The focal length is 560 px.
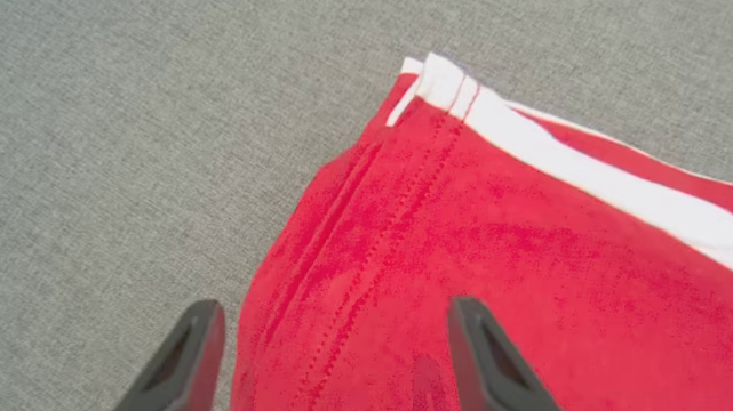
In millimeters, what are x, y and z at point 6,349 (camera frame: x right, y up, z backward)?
(-131, -52, -190)

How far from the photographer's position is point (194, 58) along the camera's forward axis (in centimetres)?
23.7

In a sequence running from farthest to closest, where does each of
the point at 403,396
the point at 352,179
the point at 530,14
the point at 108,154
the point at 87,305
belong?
the point at 530,14 > the point at 108,154 > the point at 87,305 > the point at 352,179 > the point at 403,396

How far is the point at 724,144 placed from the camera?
22.7cm

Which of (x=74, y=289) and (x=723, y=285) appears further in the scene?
(x=74, y=289)

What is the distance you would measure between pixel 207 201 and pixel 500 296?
11.4cm

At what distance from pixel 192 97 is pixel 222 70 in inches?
0.67

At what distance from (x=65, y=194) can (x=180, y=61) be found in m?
0.072

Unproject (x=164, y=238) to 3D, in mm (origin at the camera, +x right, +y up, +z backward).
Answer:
(-75, -12, -205)

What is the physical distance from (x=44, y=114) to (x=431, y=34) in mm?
162

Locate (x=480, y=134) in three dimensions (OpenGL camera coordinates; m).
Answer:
(0.032, 0.020, -0.170)

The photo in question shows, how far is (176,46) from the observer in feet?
0.785

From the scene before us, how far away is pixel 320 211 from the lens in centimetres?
16.1

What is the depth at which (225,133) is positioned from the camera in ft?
0.730

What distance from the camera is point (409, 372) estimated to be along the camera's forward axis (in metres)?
0.146

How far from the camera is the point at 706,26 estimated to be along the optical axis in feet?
0.835

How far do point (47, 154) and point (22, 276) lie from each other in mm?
51

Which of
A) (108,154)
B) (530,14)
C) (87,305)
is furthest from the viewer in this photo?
(530,14)

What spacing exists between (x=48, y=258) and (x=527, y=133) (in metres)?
0.173

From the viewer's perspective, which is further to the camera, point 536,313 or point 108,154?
point 108,154

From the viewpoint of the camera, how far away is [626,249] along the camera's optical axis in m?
0.162

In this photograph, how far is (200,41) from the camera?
0.788 ft

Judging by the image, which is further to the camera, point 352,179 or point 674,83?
point 674,83
